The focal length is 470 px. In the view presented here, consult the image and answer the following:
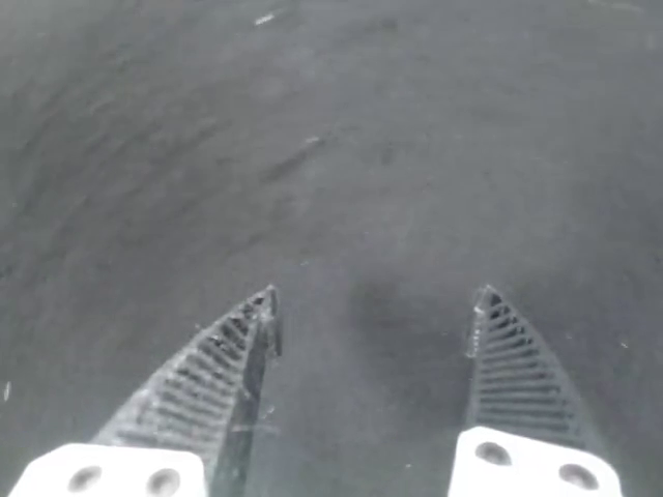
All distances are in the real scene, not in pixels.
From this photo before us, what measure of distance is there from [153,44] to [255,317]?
106 millimetres

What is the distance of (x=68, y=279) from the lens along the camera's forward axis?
0.158 meters

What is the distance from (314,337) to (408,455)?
0.049 meters

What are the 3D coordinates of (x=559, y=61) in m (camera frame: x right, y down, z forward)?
(0.081, -0.063, 0.163)

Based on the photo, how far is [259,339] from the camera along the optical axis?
0.368ft

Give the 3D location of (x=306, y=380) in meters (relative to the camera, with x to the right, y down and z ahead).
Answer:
(-0.006, 0.046, 0.156)

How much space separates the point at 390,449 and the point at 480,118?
115 mm

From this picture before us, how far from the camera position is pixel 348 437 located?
0.155 meters

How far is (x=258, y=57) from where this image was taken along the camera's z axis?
16.2cm

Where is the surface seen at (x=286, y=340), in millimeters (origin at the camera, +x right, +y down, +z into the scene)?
(-13, 33, 157)

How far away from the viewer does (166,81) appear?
16.1 centimetres

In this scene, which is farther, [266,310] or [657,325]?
[657,325]

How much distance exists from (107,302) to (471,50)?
0.151m

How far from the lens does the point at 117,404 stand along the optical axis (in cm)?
15.6

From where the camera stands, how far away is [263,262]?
0.520ft

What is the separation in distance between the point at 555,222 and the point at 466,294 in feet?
0.128

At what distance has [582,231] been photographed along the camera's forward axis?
0.524ft

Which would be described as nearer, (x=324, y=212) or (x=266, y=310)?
(x=266, y=310)

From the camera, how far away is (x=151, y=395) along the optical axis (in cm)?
8.9

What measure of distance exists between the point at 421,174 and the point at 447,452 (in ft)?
0.304
